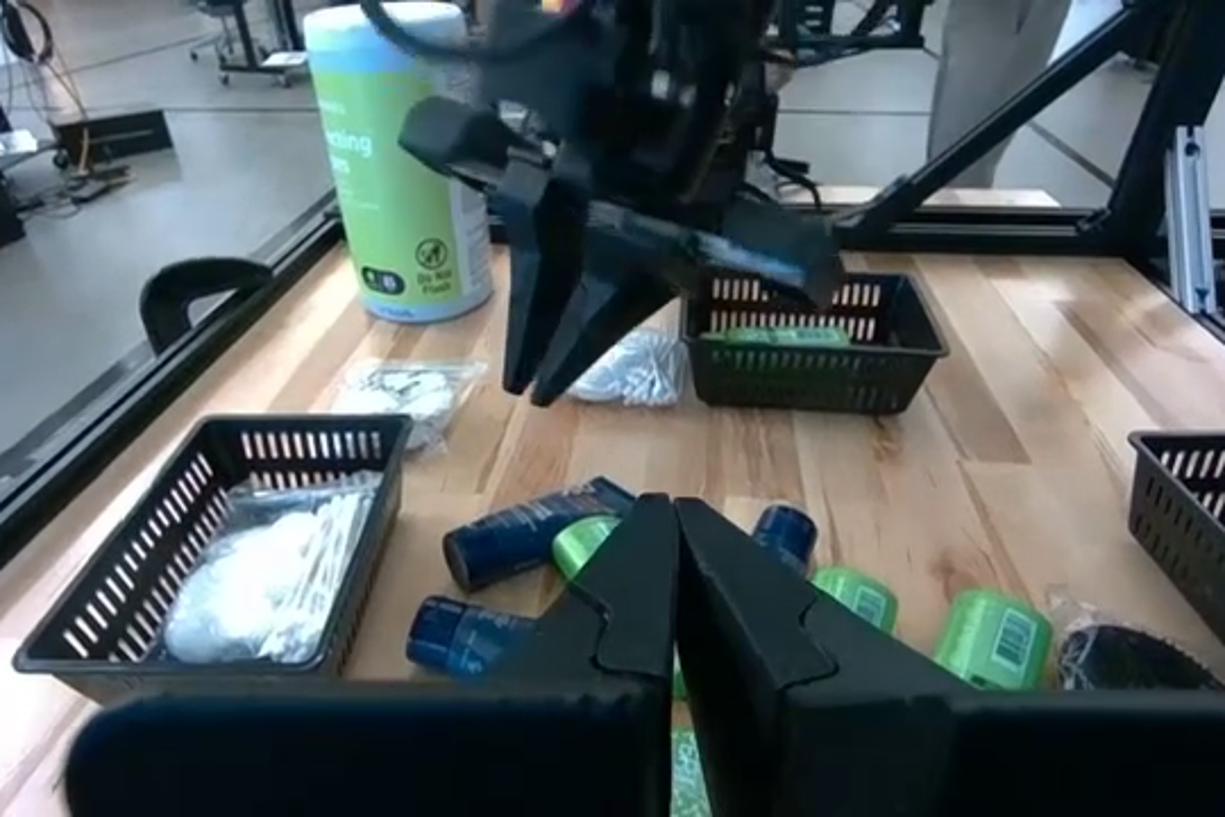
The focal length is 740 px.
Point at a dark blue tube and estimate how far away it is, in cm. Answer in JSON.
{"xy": [497, 545], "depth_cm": 35.0}
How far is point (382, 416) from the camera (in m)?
0.381
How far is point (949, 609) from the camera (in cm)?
33.8
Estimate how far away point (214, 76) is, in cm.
535.9
